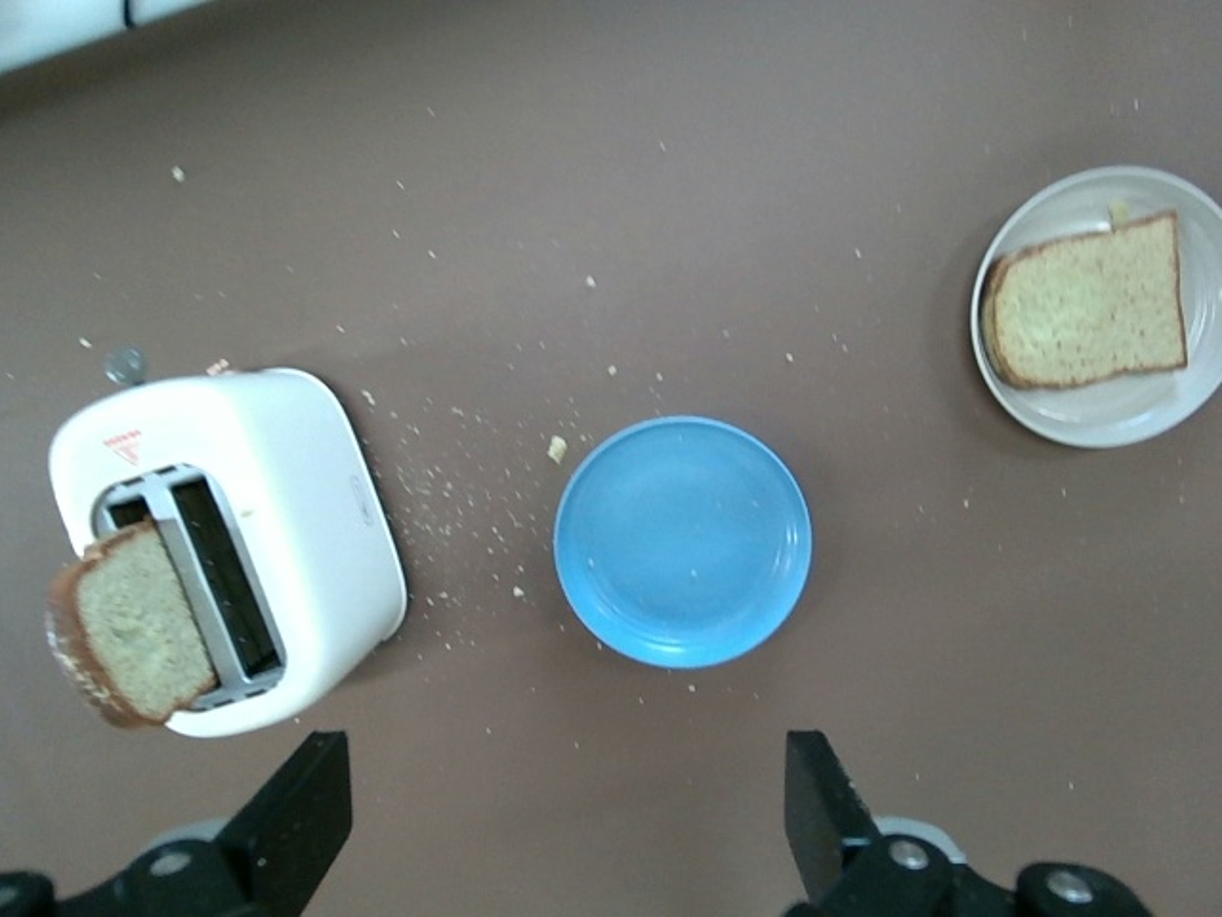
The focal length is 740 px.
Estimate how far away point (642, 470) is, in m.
0.575
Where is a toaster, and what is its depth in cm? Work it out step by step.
Position in the image: (243, 463)
Endpoints: (172, 378), (296, 713)
Size in the image = sqrt((296 - 172)^2 + (713 - 378)^2) = 357 px
Actual size: about 21.5 cm
Distance from the camera = focal length * actual size / size in the image = 740 * 21.5 / 357 = 44.6 cm
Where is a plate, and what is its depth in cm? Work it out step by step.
Position in the image: (1127, 409)
Endpoints: (1095, 170), (1095, 446)
Size in the image = 446 - 170 = 276 px
Actual size: about 19.8 cm
Distance from the camera = focal length * actual size / size in the image = 740 * 19.8 / 276 = 53.1 cm
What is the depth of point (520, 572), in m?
0.601
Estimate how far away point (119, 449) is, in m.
0.431
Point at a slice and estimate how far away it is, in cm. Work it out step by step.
Position in the image: (1083, 310)
Endpoints: (981, 324), (1179, 289)
Size in the image = sqrt((1179 - 981)^2 + (324 - 289)^2) = 201 px
Actual size: about 14.0 cm
Distance from the camera = focal length * actual size / size in the image = 740 * 14.0 / 201 = 51.5 cm
